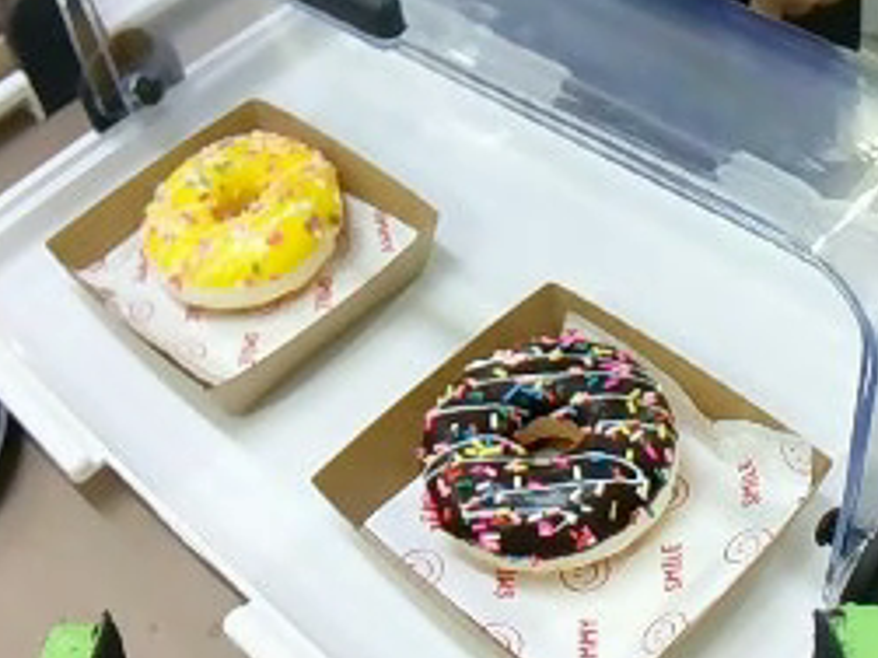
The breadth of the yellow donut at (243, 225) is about 89 mm.
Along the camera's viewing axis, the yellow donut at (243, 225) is 545 mm out.
